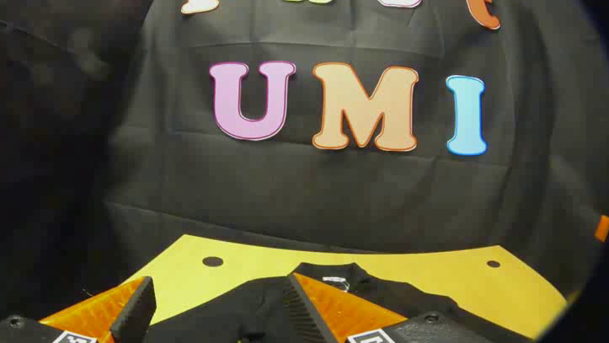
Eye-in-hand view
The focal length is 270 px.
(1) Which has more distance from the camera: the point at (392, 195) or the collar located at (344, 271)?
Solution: the point at (392, 195)
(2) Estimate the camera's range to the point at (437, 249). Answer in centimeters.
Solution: approx. 80.9 centimeters
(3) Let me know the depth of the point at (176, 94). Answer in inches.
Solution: approx. 30.5 inches
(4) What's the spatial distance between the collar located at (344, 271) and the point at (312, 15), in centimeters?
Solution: approx. 85.2 centimeters
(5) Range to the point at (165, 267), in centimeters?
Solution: approx. 49.8 centimeters
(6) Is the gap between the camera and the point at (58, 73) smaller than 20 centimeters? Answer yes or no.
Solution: no
